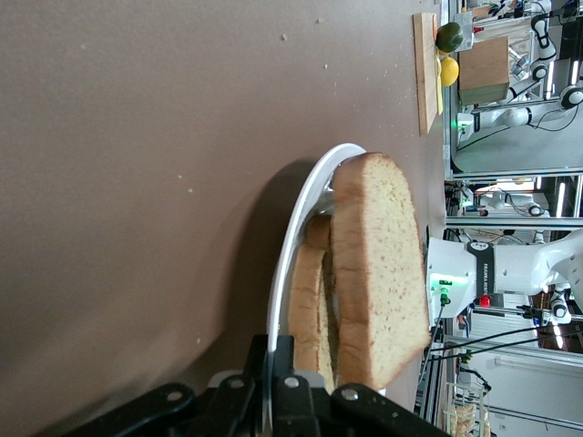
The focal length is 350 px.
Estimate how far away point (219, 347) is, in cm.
16.3
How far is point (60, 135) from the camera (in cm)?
10.0
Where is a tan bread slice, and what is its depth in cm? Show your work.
Pixel: (379, 275)
Edges: (373, 153), (386, 384)
Span in pixels = sqrt((386 - 373)**2 + (384 - 153)**2) = 231 px
True span ~ 13.5 cm
Depth = focal length * true span / span in pixels = 350 * 13.5 / 231 = 20.5 cm
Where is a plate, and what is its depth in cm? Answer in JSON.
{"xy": [314, 199], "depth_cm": 20.9}
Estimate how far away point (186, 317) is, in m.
0.144
